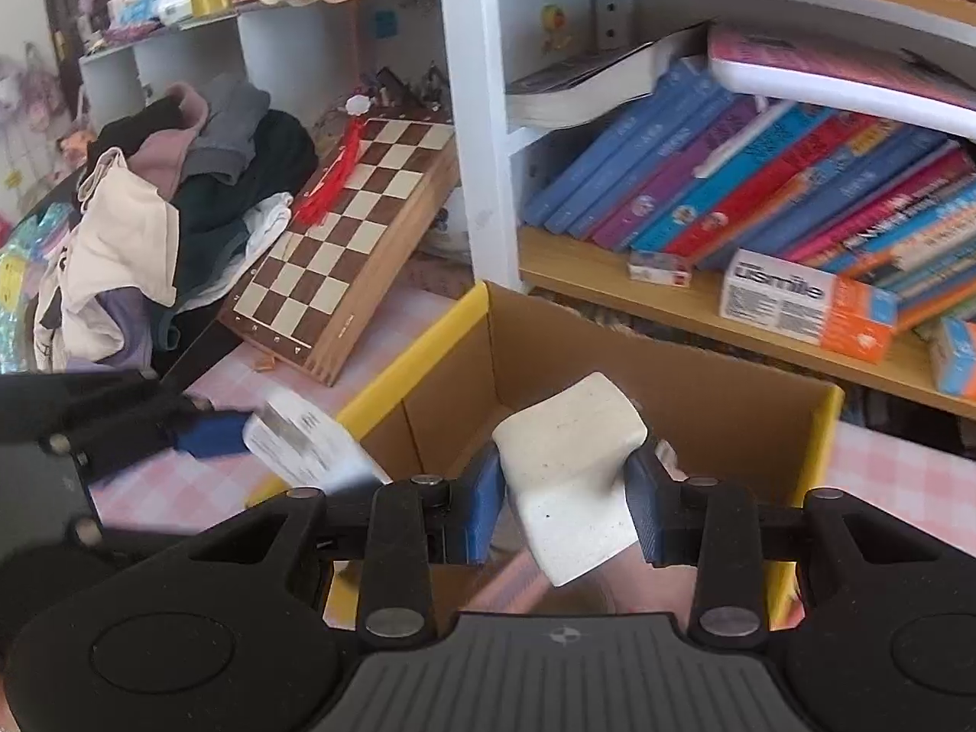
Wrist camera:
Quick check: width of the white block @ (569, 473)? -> 3 cm
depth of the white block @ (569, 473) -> 13 cm
